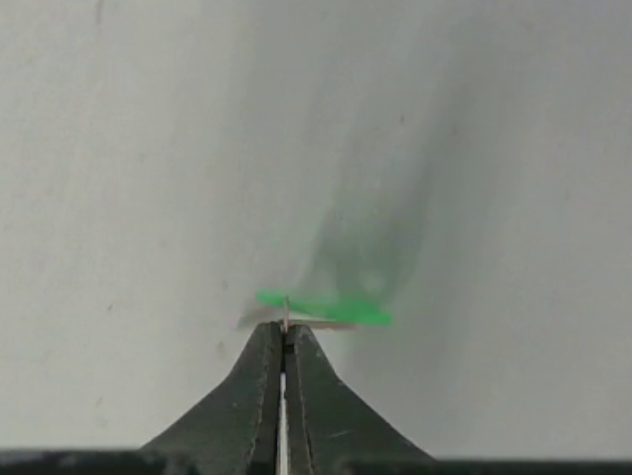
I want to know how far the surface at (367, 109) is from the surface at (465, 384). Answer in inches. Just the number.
3.2
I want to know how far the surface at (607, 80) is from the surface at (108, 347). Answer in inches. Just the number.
6.5
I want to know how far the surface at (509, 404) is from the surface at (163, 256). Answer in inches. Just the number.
4.4
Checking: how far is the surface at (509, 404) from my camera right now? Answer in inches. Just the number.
7.3
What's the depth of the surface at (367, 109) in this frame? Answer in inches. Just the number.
7.2
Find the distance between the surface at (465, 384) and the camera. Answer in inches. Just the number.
7.4
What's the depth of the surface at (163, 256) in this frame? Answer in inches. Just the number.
8.0
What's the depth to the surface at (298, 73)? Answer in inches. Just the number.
7.3
